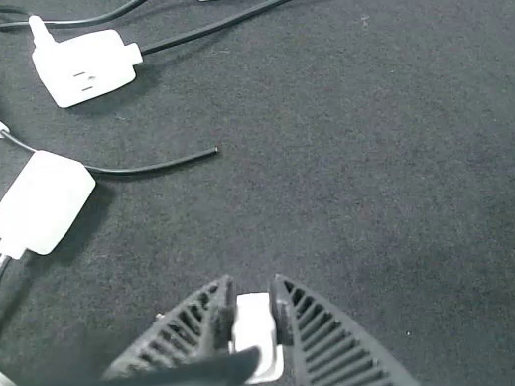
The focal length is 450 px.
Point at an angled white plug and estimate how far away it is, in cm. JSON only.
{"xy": [39, 208], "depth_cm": 22.1}
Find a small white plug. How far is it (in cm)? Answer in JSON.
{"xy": [81, 67], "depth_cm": 25.2}
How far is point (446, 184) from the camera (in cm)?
23.1
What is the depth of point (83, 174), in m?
0.23
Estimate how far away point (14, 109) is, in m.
0.27
